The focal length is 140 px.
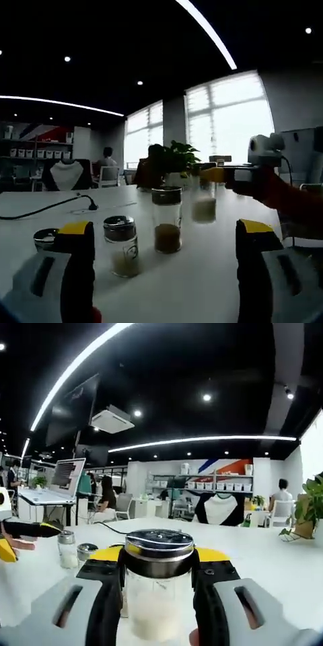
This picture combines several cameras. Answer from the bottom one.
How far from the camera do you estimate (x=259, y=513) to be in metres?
2.143

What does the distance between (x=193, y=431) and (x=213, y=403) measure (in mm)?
1459

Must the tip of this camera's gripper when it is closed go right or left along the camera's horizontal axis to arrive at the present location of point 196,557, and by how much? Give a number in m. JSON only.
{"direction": "right", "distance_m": 0.018}

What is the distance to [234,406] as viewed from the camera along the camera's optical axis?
253.9 cm

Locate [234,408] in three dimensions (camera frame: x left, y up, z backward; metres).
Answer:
(-1.661, 1.724, -2.606)

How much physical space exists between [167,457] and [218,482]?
241.4cm

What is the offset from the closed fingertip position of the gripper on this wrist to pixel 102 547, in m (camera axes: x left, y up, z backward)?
(0.209, -0.161, -0.295)

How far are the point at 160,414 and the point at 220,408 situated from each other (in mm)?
1504

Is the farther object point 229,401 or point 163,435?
point 163,435

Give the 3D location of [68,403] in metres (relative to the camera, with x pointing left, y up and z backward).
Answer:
(0.596, 0.532, -0.662)

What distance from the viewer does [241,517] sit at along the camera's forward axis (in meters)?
0.934

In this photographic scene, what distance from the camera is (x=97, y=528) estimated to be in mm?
638

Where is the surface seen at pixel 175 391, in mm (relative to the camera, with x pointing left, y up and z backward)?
(-295, 1913, -2482)

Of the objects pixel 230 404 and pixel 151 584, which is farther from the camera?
pixel 230 404

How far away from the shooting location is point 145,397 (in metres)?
2.726

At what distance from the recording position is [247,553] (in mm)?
412

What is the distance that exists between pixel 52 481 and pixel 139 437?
430.2 cm

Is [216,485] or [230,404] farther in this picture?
[216,485]

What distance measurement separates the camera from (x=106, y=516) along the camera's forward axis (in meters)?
2.170

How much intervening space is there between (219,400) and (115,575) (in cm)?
327.9

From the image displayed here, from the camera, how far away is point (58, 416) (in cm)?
71.4

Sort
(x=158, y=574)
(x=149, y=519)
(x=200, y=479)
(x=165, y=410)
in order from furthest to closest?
(x=200, y=479), (x=165, y=410), (x=149, y=519), (x=158, y=574)

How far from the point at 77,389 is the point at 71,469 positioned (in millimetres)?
513

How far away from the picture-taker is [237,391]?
2.051 meters

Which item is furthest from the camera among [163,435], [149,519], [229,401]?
[163,435]

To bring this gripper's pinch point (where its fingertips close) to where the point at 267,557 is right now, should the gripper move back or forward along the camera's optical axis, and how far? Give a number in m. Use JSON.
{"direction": "forward", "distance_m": 0.222}

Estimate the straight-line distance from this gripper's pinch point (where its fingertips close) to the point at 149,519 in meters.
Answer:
1.017
